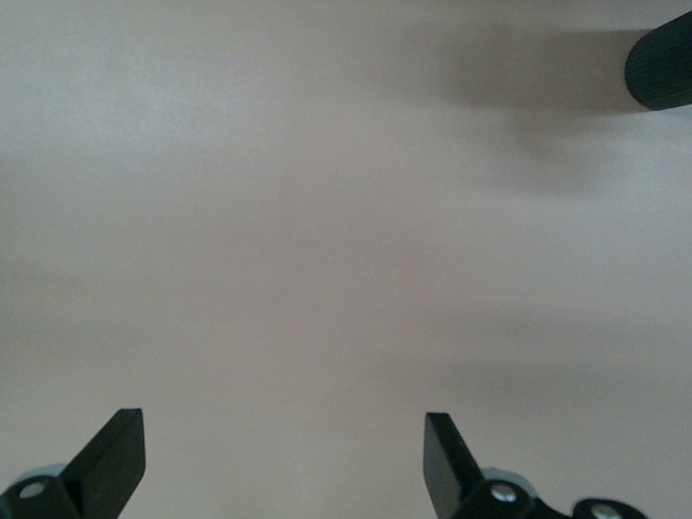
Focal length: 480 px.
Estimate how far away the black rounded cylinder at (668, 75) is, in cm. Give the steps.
Actual span ≈ 9.0 cm
Edges: (668, 22), (668, 107)
Span in the image = 107 - 22 = 85 px
Depth = focal length × actual span / span in the image = 480 × 9.0 / 85 = 50.8 cm
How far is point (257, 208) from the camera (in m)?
0.610
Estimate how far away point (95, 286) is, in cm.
63.3
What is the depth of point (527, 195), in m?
0.597
